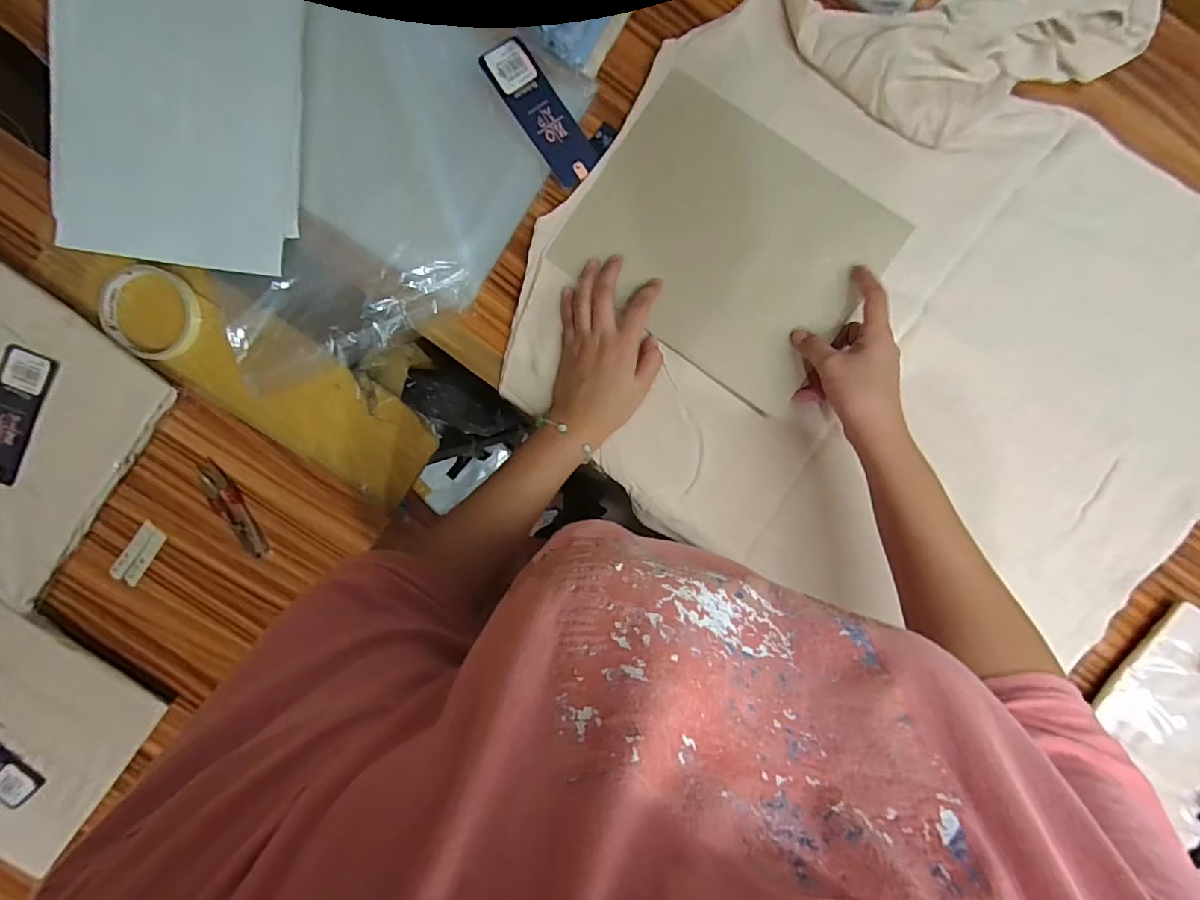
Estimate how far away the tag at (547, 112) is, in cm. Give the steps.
Edges: (494, 46), (584, 179)
True size ≈ 13.8 cm
Size in the image = √((584 − 494)² + (179 − 46)²) = 161 px
Focal length ≈ 520 px
Distance = focal length × true size / size in the image = 520 × 13.8 / 161 = 44.6 cm
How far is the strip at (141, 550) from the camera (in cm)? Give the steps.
Edges: (157, 526), (118, 581)
True size ≈ 6.4 cm
Size in the image = √((157 − 118)² + (581 − 526)²) = 67 px
Distance = focal length × true size / size in the image = 520 × 6.4 / 67 = 49.7 cm
